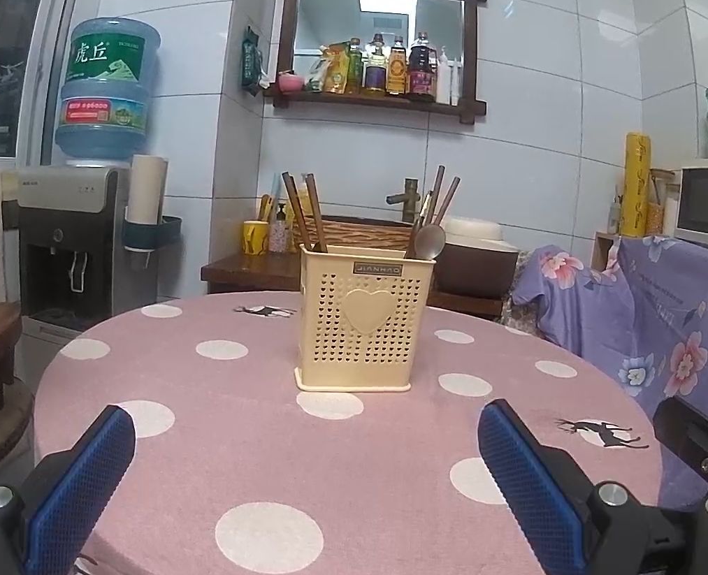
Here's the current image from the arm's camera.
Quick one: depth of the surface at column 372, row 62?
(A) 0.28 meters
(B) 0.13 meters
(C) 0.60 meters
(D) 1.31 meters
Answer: (D)
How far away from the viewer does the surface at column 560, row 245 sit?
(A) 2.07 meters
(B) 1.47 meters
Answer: (B)
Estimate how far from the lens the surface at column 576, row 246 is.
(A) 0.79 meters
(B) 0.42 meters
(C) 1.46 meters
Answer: (C)
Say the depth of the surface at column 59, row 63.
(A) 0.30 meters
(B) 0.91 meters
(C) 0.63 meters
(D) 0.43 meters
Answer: (B)
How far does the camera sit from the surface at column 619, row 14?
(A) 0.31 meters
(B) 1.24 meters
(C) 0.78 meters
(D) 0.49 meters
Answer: (B)
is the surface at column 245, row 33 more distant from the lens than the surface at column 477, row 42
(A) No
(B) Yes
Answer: (A)
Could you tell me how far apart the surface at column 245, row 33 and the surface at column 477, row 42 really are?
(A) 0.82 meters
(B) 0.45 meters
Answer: (A)
